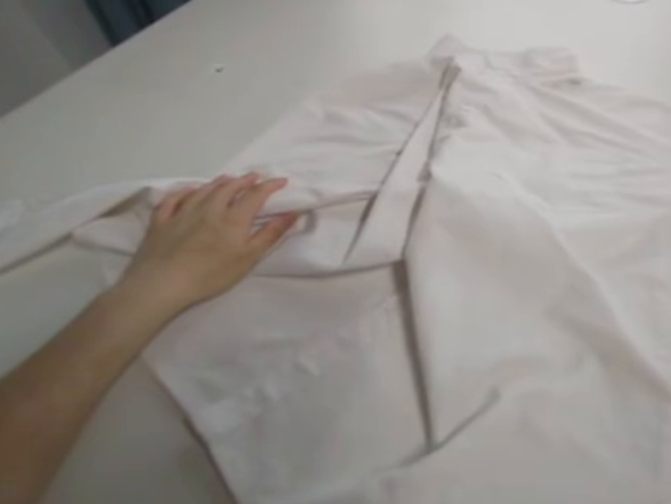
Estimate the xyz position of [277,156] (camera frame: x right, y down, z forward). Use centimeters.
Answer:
(-5.3, -11.9, 50.0)

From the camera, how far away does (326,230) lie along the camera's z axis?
16.42 inches

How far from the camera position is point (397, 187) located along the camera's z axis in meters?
0.42

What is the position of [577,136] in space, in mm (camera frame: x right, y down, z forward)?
(230, -142, 444)

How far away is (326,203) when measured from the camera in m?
0.43

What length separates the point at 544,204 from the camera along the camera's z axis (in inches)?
15.09

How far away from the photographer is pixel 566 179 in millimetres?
403

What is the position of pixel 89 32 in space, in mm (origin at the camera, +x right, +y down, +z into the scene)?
(-607, -733, 1357)

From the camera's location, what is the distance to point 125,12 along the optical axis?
1.32 meters

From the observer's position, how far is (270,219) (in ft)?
1.45

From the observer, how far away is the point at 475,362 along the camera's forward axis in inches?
13.04

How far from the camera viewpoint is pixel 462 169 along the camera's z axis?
1.328 feet
